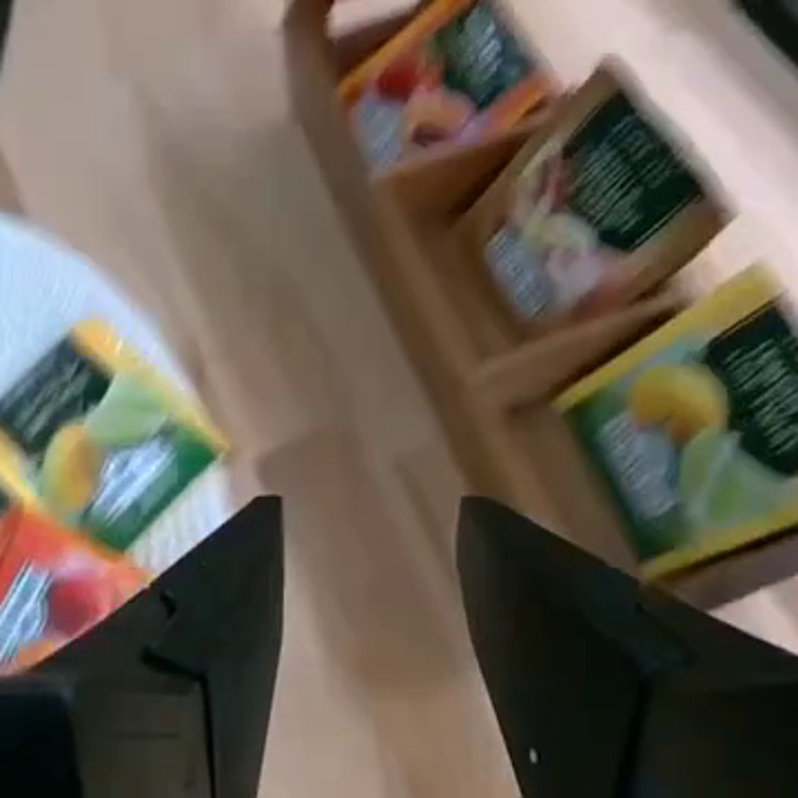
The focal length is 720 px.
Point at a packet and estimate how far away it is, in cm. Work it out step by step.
Location: (91, 442)
Edge pixels: (33, 507), (161, 375)
Size in the image = √((161 - 33)² + (507 - 375)²) = 184 px
Actual size ≈ 6.5 cm
Depth = focal length × actual size / size in the image = 720 × 6.5 / 184 = 25.4 cm
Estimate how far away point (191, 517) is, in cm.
24.8
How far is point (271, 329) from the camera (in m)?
0.274
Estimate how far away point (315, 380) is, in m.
0.265
